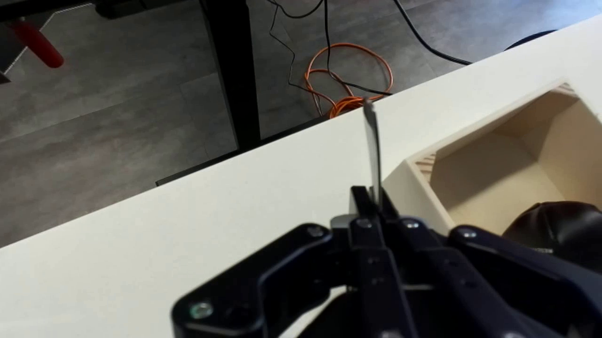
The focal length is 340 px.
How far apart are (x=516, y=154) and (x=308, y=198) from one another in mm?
163

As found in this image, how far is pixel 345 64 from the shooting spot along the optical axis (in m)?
1.29

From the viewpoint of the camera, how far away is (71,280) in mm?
210

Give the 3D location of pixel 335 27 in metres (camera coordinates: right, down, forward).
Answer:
(0.124, -0.557, 1.346)

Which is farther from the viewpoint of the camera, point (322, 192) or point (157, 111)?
point (157, 111)

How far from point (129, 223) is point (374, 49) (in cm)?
126.9

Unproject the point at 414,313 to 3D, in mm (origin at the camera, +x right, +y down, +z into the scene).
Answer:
(27, 35, 85)

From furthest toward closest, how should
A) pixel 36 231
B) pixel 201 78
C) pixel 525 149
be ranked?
1. pixel 201 78
2. pixel 36 231
3. pixel 525 149

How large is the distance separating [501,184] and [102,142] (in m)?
1.19

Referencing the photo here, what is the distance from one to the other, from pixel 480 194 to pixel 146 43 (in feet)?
4.35

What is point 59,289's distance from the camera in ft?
0.68

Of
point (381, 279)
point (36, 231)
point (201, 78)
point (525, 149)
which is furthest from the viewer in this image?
point (201, 78)

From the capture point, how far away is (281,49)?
1289mm

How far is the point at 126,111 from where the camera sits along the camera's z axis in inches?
46.00

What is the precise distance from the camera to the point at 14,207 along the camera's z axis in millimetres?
1042

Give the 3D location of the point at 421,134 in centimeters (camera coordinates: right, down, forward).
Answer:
(9.0, -2.8, 26.5)

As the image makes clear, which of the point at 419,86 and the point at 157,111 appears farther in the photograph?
the point at 157,111

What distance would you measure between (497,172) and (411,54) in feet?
3.91

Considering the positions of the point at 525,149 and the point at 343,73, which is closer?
the point at 525,149

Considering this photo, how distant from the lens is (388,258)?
0.10 metres

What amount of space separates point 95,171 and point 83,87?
1.043 ft

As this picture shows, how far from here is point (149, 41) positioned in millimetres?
1269

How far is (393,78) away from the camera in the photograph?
1.29m
